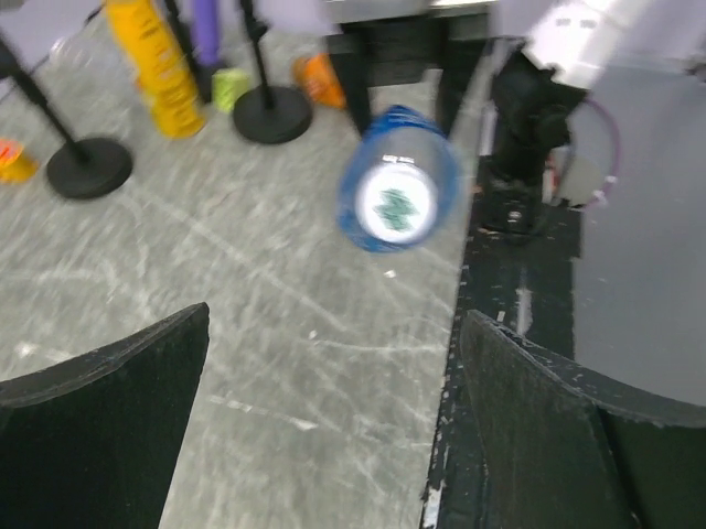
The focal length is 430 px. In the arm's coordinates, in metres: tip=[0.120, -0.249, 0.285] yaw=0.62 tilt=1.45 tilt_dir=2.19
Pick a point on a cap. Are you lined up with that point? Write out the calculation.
Cap: pixel (394, 202)
Going straight down, the gripper lands at: (354, 454)
Error right in the picture: about 0.022 m
Error up in the picture: about 0.052 m
Picture right, in the arm's axes = (cos(yaw), sin(yaw)) = (cos(0.62), sin(0.62)) = (0.814, 0.581)
Picture up, in the arm's axes = (-sin(yaw), cos(yaw)) = (-0.581, 0.814)
Move = error right * picture right + error up * picture up = 0.022 * (0.814, 0.581) + 0.052 * (-0.581, 0.814) = (-0.012, 0.055) m
New position = tip + move = (0.120, -0.249) + (-0.012, 0.055) = (0.108, -0.194) m
Distance to move = sqrt((-0.012)^2 + 0.055^2) = 0.056 m
Lined up (within 0.02 m)? 0.056 >= 0.02, so no
